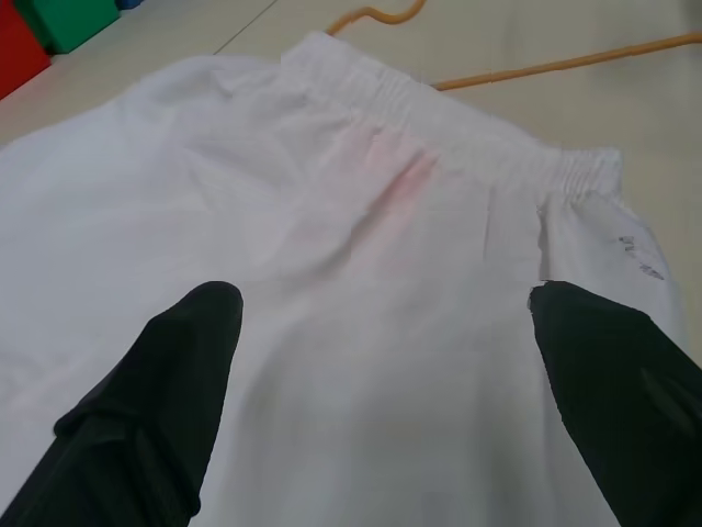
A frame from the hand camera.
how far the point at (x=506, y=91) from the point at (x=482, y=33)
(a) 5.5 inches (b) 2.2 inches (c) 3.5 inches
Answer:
(c) 3.5 inches
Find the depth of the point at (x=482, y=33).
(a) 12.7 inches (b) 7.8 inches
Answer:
(a) 12.7 inches
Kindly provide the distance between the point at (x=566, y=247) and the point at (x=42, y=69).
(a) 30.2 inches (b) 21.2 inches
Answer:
(b) 21.2 inches
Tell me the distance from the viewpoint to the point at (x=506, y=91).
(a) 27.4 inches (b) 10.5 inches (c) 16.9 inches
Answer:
(b) 10.5 inches
